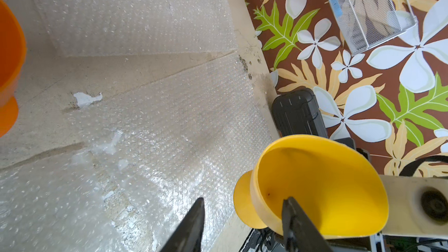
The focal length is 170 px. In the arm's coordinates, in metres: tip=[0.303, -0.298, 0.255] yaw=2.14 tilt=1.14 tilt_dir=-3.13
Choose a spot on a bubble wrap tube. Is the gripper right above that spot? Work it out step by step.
Bubble wrap tube: pixel (57, 230)
Spot straight below the gripper: (114, 197)
Gap right in the picture ≈ -0.046 m
Gap up in the picture ≈ -0.031 m
Picture right, in the arm's axes = (cos(yaw), sin(yaw)) = (cos(2.14), sin(2.14)) = (-0.539, 0.842)
Picture up, in the arm's axes = (-sin(yaw), cos(yaw)) = (-0.842, -0.539)
Move = gap right × picture right + gap up × picture up = -0.046 × (-0.539, 0.842) + (-0.031) × (-0.842, -0.539) = (0.051, -0.022) m
Target = tip + move = (0.303, -0.298) + (0.051, -0.022) = (0.354, -0.320) m
Length of the move = √(0.051² + (-0.022)²) = 0.056 m
Lined up (within 0.02 m)? 0.056 ≥ 0.02, so no
